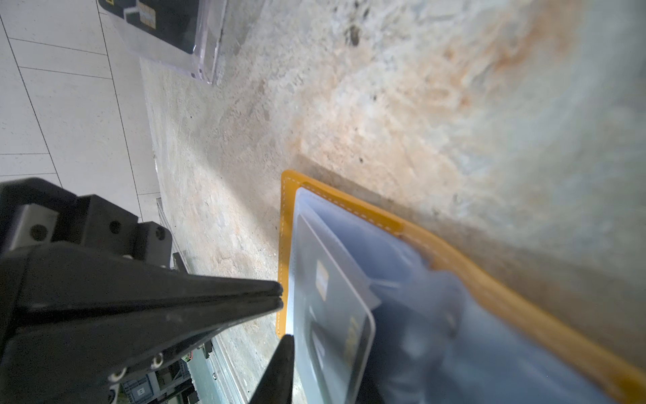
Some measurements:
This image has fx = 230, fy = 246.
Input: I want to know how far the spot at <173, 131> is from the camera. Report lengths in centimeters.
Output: 29.6 cm
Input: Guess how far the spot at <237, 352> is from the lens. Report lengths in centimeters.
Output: 25.2 cm
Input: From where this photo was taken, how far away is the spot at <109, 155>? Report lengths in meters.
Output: 0.501 m
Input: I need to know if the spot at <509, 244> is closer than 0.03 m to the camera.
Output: no
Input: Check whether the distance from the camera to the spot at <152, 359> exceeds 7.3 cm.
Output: yes
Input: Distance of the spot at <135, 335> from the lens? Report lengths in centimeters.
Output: 7.2 cm
